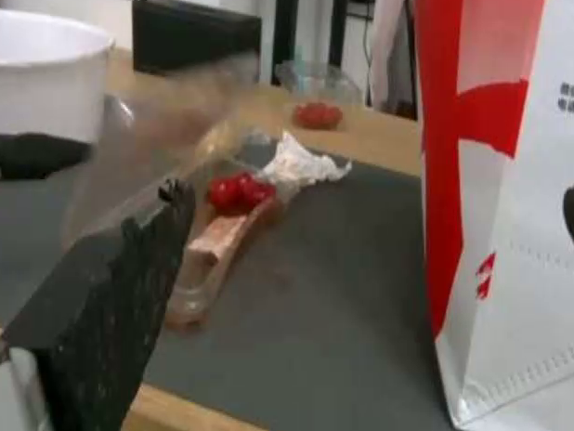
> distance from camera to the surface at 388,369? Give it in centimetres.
31.0cm
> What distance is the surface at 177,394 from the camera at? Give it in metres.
0.285m
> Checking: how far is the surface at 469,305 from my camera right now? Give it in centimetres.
26.3cm
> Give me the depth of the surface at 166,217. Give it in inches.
4.4in
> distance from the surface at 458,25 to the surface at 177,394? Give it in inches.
9.4in
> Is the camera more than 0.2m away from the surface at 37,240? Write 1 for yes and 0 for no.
1
